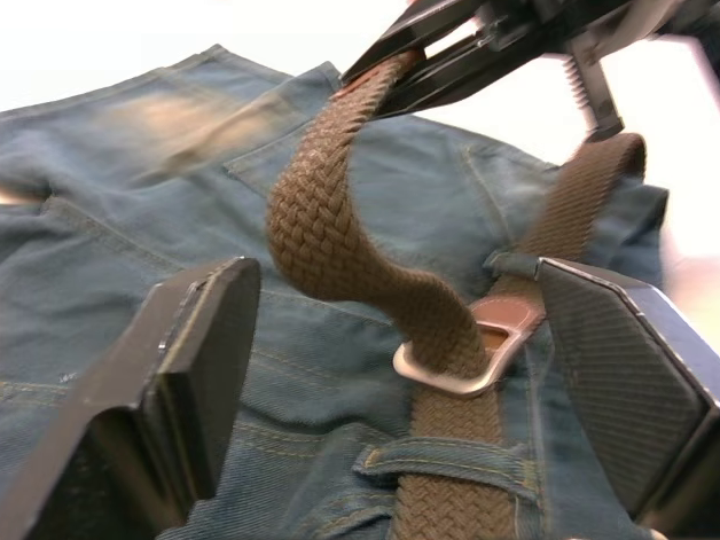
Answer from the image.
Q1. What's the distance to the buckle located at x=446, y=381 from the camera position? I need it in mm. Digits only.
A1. 178

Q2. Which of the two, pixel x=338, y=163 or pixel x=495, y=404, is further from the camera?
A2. pixel x=495, y=404

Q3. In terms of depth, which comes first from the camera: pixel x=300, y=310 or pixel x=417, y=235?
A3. pixel x=300, y=310

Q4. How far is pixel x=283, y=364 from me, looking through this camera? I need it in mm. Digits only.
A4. 206

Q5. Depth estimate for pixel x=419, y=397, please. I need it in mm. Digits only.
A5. 186

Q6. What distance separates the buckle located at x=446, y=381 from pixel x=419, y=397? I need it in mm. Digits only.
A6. 15

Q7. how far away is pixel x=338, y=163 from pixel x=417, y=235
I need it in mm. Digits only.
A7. 177

